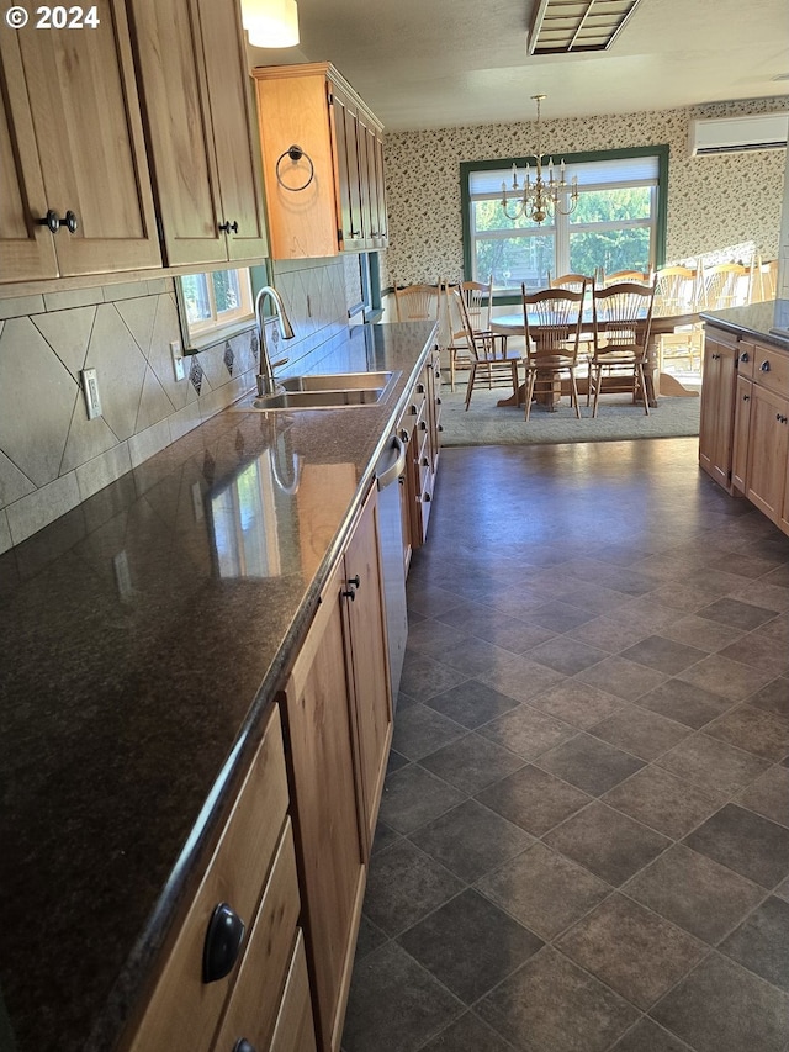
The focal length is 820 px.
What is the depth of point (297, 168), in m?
3.219
